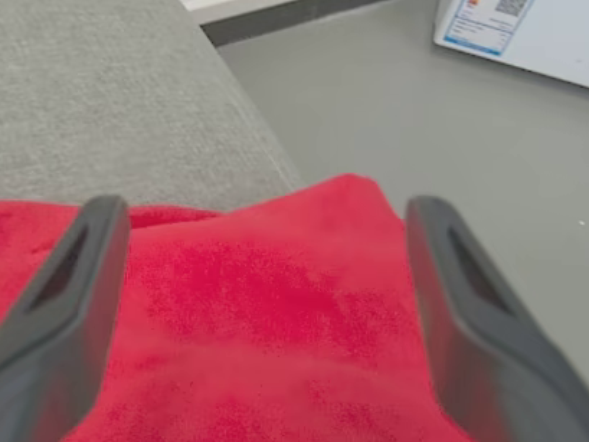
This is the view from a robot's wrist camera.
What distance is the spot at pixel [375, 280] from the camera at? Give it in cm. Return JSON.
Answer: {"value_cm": 20}
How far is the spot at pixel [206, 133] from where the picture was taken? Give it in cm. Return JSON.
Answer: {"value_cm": 26}
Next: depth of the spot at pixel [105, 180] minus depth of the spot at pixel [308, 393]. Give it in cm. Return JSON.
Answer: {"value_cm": 6}
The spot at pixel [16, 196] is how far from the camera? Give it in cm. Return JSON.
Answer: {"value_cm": 22}
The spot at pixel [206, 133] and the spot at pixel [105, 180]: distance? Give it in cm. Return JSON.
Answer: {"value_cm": 5}
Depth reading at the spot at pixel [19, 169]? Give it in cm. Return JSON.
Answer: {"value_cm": 23}
